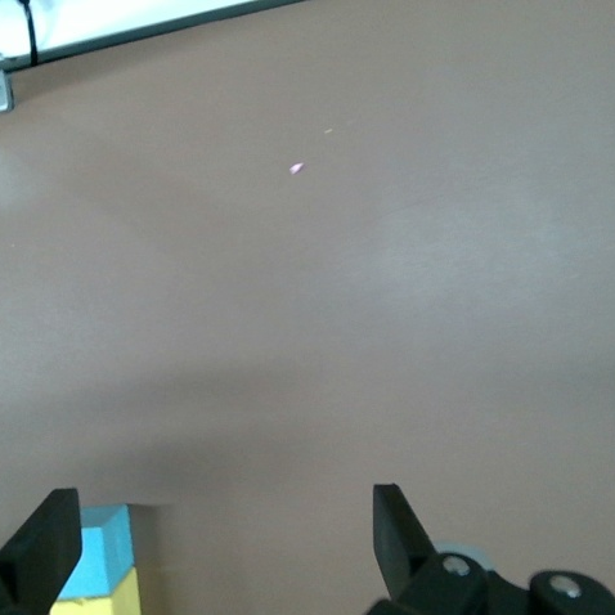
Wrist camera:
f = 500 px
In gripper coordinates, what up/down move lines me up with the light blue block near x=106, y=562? Down: 190 millimetres.
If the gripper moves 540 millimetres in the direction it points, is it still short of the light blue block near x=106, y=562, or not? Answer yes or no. No.
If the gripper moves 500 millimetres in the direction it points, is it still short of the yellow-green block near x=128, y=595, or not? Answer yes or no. No.
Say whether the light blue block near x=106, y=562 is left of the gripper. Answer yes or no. Yes.
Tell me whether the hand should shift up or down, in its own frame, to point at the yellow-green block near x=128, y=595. Down.
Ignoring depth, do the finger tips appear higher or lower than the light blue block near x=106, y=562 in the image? Higher.
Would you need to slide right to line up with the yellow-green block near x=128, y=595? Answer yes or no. No.
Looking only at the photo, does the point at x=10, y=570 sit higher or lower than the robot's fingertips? Lower.
